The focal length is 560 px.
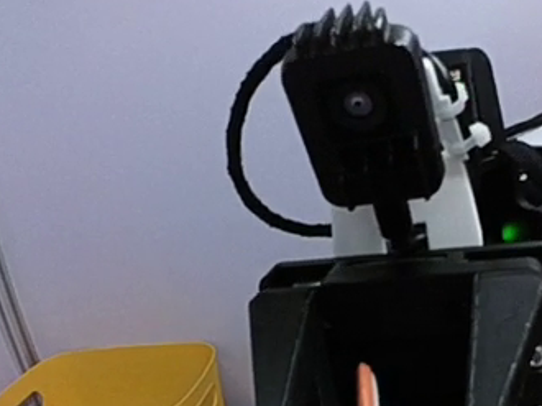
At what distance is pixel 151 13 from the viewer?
658mm

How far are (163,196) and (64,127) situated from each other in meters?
0.17

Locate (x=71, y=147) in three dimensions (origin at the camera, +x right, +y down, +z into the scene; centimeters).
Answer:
(-27.0, -7.8, 72.7)

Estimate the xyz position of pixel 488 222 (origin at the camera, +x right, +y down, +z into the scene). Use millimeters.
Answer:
(107, 9, 262)

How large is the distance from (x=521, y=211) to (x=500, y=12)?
394 mm

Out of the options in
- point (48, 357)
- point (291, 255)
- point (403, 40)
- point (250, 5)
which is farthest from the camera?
point (48, 357)

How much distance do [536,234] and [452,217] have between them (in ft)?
0.24

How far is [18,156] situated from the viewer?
0.75 metres

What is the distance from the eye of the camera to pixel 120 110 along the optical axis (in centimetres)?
69.7

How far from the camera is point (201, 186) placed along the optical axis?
69.0 cm

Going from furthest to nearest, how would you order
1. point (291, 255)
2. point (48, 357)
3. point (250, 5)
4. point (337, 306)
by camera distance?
point (48, 357) > point (291, 255) > point (250, 5) > point (337, 306)

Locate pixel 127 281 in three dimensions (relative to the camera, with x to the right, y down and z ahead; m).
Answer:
(-0.199, 0.104, 0.752)

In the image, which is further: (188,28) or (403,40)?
(188,28)

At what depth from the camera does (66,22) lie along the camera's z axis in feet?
2.26

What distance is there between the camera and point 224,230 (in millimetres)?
696

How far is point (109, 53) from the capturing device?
683mm

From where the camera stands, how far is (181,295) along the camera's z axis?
0.73 metres

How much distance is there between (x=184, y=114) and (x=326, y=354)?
0.54 m

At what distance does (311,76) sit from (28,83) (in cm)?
69.3

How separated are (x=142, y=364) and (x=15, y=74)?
44.5 cm

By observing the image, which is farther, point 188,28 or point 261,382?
point 188,28

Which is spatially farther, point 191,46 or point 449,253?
point 191,46

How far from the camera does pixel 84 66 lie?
696 mm
